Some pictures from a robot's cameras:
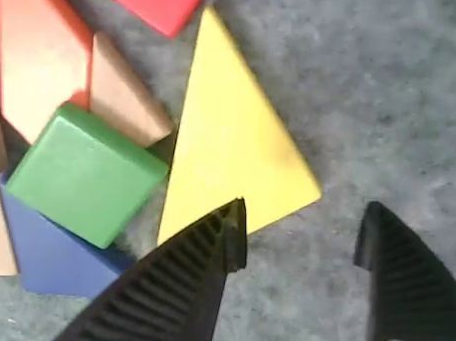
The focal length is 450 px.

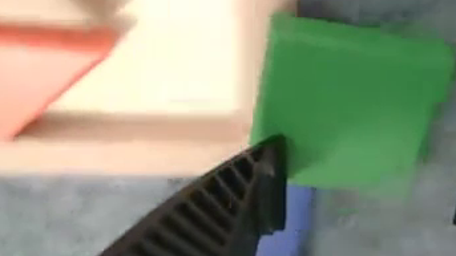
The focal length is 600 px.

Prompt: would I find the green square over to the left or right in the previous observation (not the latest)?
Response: left

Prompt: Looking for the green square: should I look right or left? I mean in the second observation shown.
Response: right

